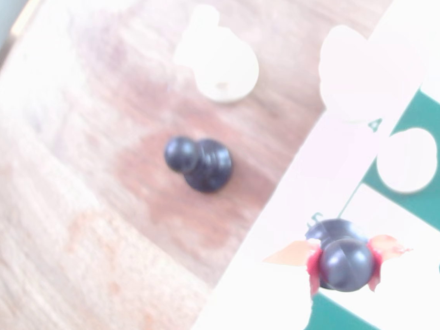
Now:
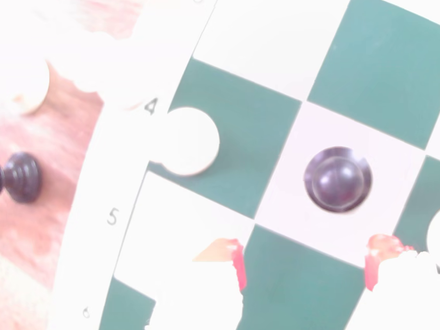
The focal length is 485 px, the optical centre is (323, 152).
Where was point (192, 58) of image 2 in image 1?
[419, 91]
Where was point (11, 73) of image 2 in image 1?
[228, 58]
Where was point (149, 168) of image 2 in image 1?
[364, 180]
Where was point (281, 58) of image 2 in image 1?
out of view
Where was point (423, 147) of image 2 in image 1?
out of view
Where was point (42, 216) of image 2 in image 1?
[223, 208]
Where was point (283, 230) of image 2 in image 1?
out of view
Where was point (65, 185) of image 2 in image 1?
[262, 183]
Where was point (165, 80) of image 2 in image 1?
[391, 105]
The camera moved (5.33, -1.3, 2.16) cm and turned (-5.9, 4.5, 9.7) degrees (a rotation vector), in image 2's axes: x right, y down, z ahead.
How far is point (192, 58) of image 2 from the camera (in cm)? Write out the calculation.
Match in image 1: (419, 91)
Lens distortion: too large to triangulate
Depth by eye ≈ 13.7 cm
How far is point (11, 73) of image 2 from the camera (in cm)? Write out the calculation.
Match in image 1: (228, 58)
Lens distortion: too large to triangulate
Depth by eye ≈ 12.1 cm
